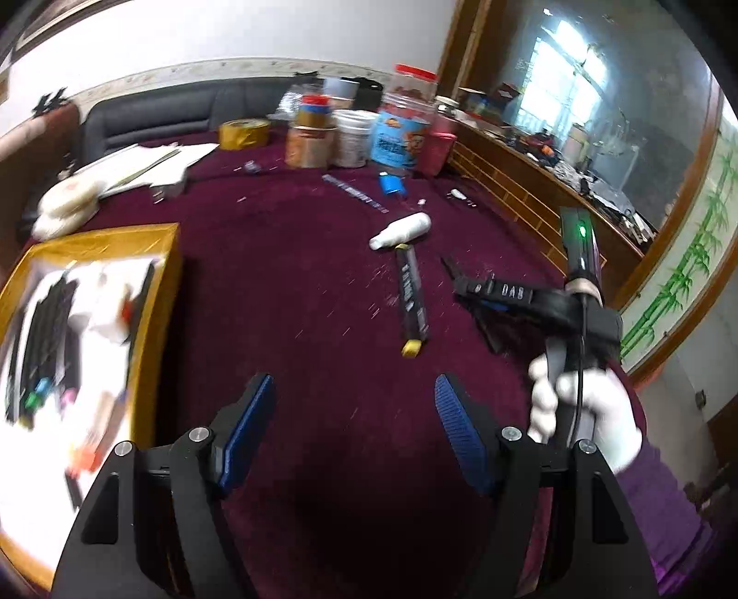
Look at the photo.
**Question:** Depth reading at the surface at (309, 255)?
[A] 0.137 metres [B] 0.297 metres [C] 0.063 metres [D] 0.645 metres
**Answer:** [B] 0.297 metres

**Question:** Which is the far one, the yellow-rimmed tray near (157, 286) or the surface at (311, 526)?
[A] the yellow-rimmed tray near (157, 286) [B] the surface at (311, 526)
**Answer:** [A] the yellow-rimmed tray near (157, 286)

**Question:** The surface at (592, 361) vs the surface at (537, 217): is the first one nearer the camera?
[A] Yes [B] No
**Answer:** [A] Yes

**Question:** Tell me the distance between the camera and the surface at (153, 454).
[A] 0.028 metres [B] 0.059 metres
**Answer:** [B] 0.059 metres

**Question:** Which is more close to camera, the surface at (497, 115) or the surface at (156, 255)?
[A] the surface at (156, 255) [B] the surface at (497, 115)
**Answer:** [A] the surface at (156, 255)

